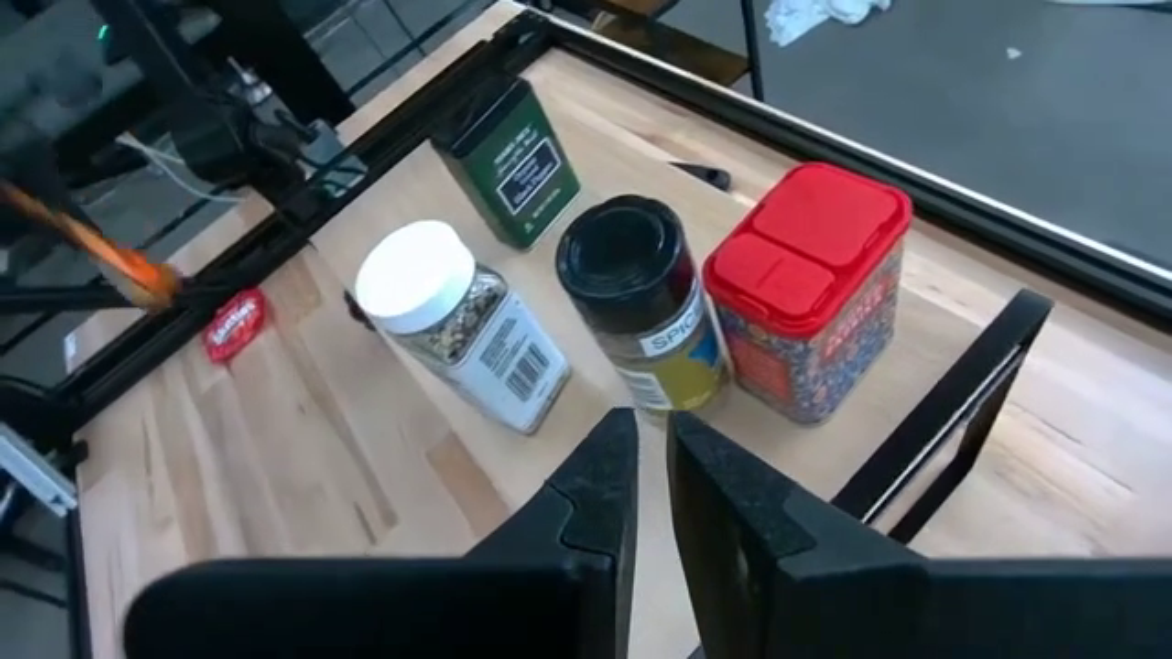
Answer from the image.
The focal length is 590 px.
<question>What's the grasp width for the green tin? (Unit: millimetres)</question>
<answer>59mm</answer>
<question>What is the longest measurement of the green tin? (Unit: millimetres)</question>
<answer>86mm</answer>
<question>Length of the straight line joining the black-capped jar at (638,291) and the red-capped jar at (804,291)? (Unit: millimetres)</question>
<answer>54mm</answer>
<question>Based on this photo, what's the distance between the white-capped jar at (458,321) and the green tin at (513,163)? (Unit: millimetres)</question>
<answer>129mm</answer>
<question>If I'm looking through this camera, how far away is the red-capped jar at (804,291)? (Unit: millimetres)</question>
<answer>190mm</answer>
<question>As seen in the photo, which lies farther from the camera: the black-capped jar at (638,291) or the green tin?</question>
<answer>The green tin</answer>
